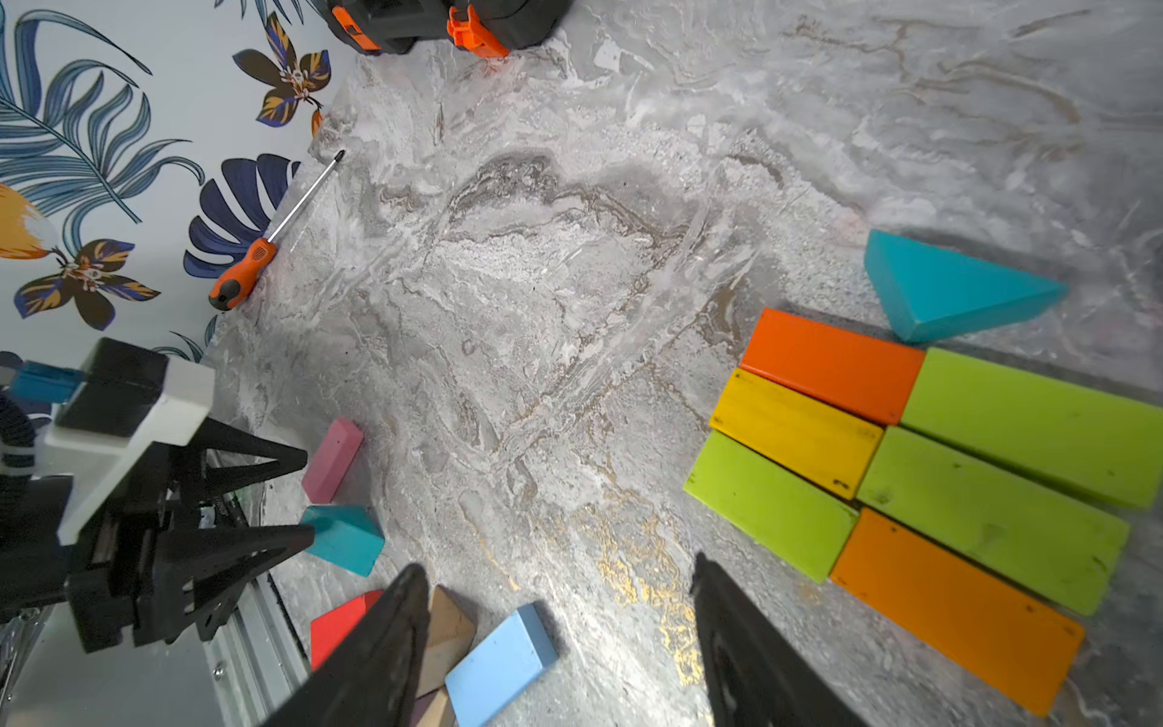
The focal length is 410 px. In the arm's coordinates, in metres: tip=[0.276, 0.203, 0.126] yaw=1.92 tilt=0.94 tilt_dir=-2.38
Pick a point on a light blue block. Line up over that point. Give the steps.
Light blue block: pixel (506, 662)
Where the gripper would land: (685, 557)
Offset right in the picture ≈ -0.092 m
Offset up in the picture ≈ -0.049 m
Picture right, in the arm's axes = (cos(yaw), sin(yaw)) = (cos(1.92), sin(1.92)) = (-0.342, 0.940)
Picture up, in the arm's axes = (-sin(yaw), cos(yaw)) = (-0.940, -0.342)
Move = offset right × picture right + offset up × picture up = -0.092 × (-0.342, 0.940) + (-0.049) × (-0.940, -0.342) = (0.078, -0.070) m
New position = tip + move = (0.276, 0.203) + (0.078, -0.070) = (0.354, 0.133) m
Distance to move = √(0.078² + (-0.070)²) = 0.105 m
Lined up before the move (within 0.02 m)? 0.105 ≥ 0.02, so no
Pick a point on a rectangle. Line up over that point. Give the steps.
Rectangle: pixel (1003, 634)
Where the gripper would land: (685, 557)
Offset right in the picture ≈ 0.102 m
Offset up in the picture ≈ -0.017 m
Picture right, in the arm's axes = (cos(yaw), sin(yaw)) = (cos(1.92), sin(1.92)) = (-0.342, 0.940)
Picture up, in the arm's axes = (-sin(yaw), cos(yaw)) = (-0.940, -0.342)
Move = offset right × picture right + offset up × picture up = 0.102 × (-0.342, 0.940) + (-0.017) × (-0.940, -0.342) = (-0.019, 0.102) m
New position = tip + move = (0.276, 0.203) + (-0.019, 0.102) = (0.257, 0.305) m
Distance to move = √((-0.019)² + 0.102²) = 0.104 m
Lined up before the move (within 0.02 m)? 0.104 ≥ 0.02, so no
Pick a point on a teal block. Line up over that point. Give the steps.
Teal block: pixel (349, 541)
Where the gripper would land: (685, 557)
Offset right in the picture ≈ -0.229 m
Offset up in the picture ≈ 0.002 m
Picture right, in the arm's axes = (cos(yaw), sin(yaw)) = (cos(1.92), sin(1.92)) = (-0.342, 0.940)
Picture up, in the arm's axes = (-sin(yaw), cos(yaw)) = (-0.940, -0.342)
Move = offset right × picture right + offset up × picture up = -0.229 × (-0.342, 0.940) + 0.002 × (-0.940, -0.342) = (0.076, -0.216) m
New position = tip + move = (0.276, 0.203) + (0.076, -0.216) = (0.352, -0.013) m
Distance to move = √(0.076² + (-0.216)²) = 0.229 m
Lined up before the move (within 0.02 m)? 0.229 ≥ 0.02, so no
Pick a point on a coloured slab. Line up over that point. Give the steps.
Coloured slab: pixel (1015, 526)
Where the gripper would land: (685, 557)
Offset right in the picture ≈ 0.113 m
Offset up in the picture ≈ 0.013 m
Picture right, in the arm's axes = (cos(yaw), sin(yaw)) = (cos(1.92), sin(1.92)) = (-0.342, 0.940)
Picture up, in the arm's axes = (-sin(yaw), cos(yaw)) = (-0.940, -0.342)
Move = offset right × picture right + offset up × picture up = 0.113 × (-0.342, 0.940) + 0.013 × (-0.940, -0.342) = (-0.051, 0.102) m
New position = tip + move = (0.276, 0.203) + (-0.051, 0.102) = (0.225, 0.305) m
Distance to move = √((-0.051)² + 0.102²) = 0.114 m
Lined up before the move (within 0.02 m)? 0.114 ≥ 0.02, so no
